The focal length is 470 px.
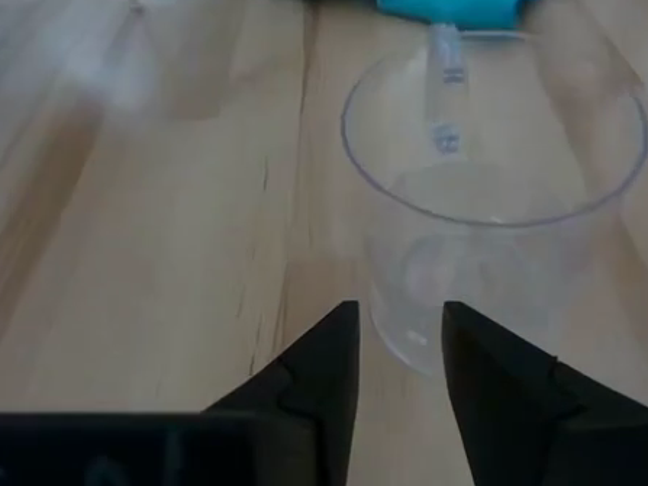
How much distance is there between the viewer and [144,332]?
0.600 feet

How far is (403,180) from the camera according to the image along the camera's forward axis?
214mm

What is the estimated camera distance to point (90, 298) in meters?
0.197

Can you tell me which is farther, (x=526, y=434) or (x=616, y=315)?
(x=616, y=315)

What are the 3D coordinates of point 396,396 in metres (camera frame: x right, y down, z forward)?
(0.024, 0.050, 0.152)

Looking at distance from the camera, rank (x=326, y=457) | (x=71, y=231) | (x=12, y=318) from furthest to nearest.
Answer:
(x=71, y=231), (x=12, y=318), (x=326, y=457)

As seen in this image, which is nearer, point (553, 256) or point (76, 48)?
point (553, 256)

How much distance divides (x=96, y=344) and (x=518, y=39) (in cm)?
27.5

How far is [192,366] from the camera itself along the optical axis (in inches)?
6.72

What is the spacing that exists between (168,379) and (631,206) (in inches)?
7.65

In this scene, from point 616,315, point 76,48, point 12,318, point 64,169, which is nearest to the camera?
point 616,315

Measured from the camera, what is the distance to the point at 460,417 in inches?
3.49

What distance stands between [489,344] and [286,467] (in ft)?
0.165

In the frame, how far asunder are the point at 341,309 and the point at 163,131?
20.2 centimetres

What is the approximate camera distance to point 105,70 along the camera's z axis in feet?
1.033

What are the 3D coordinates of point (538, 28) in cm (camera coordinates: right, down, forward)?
(13.3, -13.3, 28.0)

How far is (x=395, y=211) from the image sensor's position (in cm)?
20.3

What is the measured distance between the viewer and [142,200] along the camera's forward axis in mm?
230

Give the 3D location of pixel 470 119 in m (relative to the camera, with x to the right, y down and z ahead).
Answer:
(0.075, -0.063, 0.234)

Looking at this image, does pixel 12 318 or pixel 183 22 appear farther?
pixel 183 22

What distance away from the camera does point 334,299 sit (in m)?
0.179

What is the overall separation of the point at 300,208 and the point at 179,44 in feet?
0.609

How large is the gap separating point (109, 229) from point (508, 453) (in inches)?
7.89
